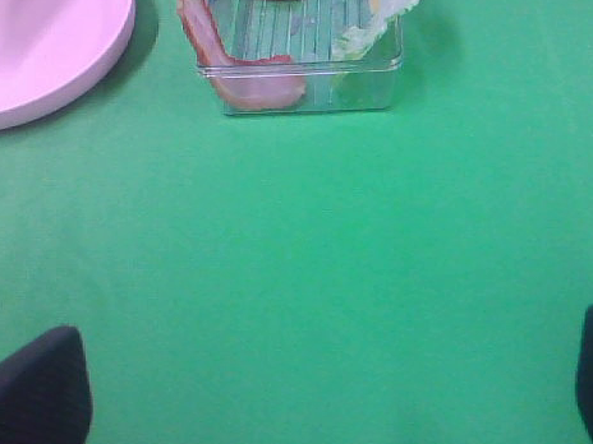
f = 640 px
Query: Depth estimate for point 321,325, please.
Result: 13.9 inches
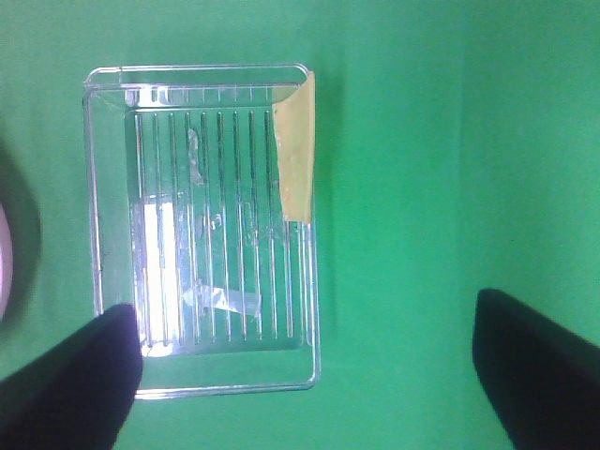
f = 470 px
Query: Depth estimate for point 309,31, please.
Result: 12.8 inches
